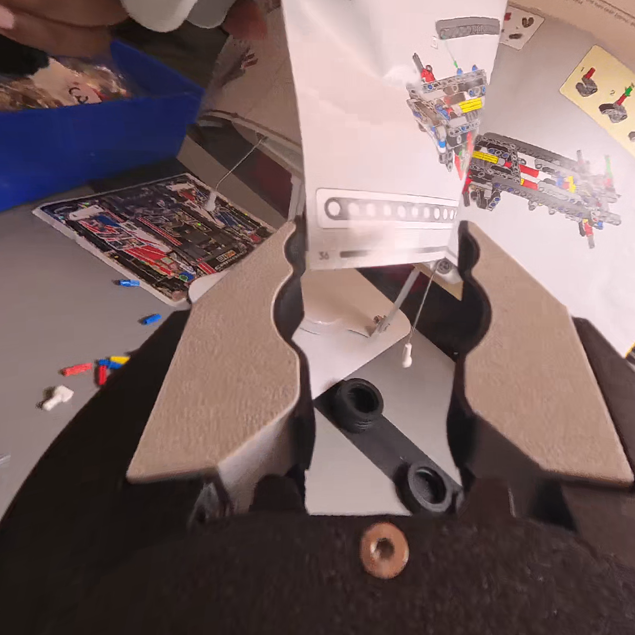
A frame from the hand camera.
Of the point at [560, 265] and the point at [65, 474], the more remote from the camera is the point at [560, 265].
The point at [45, 416] is at a depth of 0.30 meters.
The distance from the camera to the point at [535, 303] is 0.09 meters.
Along the optical axis, the point at [634, 115] is offset behind the point at [147, 513] by 0.17 meters.
The distance from the point at [560, 265] to the point at [535, 303] is 0.22 meters.
